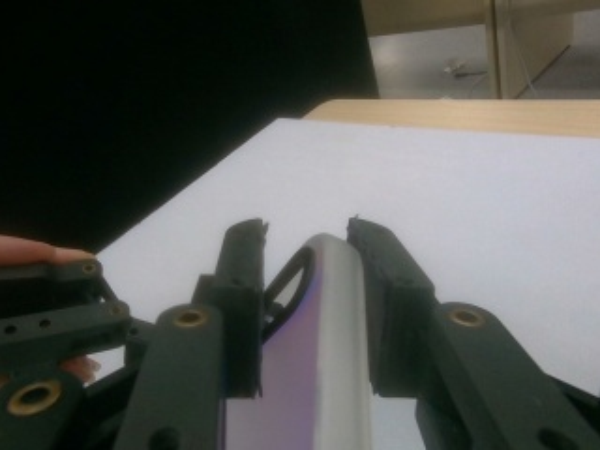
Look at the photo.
1. checking depth order, the spot at pixel (79,90) or the case at (332,366) nearer the camera?
The case at (332,366) is in front.
2. So how far away from us is the spot at pixel (173,366) in this picture?
Roughly 0.059 meters from the viewpoint.
3. What depth would a depth sensor at the camera report for the spot at pixel (570,195)?
Roughly 0.288 meters from the viewpoint.
4. Let me know the depth of the spot at pixel (321,321).
0.080 meters.
5. What's the as-the-crow-flies distance from the case at (332,366) to the spot at pixel (173,366)?
Best guess: 0.028 meters.
